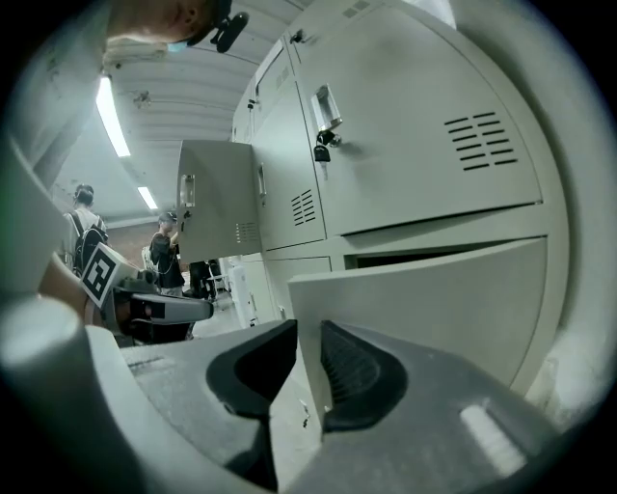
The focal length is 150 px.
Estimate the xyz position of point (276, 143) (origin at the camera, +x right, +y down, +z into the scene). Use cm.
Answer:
(-8.8, -28.8, 34.4)

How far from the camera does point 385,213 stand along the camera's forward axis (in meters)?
0.17

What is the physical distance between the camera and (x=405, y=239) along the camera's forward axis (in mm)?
158

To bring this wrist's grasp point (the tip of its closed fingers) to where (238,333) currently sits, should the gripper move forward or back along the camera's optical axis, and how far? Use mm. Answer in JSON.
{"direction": "back", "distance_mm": 33}

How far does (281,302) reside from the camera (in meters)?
0.42

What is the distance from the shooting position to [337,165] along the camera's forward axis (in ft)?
0.67

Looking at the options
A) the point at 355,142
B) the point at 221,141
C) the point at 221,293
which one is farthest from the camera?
the point at 221,293

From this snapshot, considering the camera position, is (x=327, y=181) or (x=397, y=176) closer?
(x=397, y=176)

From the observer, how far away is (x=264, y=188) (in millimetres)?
414

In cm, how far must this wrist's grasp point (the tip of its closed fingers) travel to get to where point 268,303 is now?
44.8

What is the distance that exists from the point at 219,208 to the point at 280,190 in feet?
0.72

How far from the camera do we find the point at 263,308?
0.55m

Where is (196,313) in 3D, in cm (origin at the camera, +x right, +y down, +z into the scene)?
(-14.2, 8.2, 14.9)

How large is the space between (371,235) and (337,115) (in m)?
0.20

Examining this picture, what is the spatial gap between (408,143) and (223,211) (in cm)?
48.4

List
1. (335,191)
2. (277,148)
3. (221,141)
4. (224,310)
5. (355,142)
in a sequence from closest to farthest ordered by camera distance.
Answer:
(355,142)
(335,191)
(277,148)
(221,141)
(224,310)

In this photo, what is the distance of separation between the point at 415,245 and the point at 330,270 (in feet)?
0.48

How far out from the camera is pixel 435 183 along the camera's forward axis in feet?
0.39

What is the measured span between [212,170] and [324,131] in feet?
1.39

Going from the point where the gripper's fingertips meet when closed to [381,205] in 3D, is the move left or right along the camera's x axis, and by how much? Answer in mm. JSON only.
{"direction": "right", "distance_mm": 98}

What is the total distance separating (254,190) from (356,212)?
417 millimetres

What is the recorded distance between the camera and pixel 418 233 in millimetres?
145

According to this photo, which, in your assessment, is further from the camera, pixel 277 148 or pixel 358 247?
pixel 277 148

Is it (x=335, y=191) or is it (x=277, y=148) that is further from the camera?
(x=277, y=148)

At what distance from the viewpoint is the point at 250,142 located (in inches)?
19.05

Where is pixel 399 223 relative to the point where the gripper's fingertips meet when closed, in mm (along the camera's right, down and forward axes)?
(115, -83, 49)

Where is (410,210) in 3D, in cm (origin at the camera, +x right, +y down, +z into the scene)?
(11.6, -4.3, 14.4)
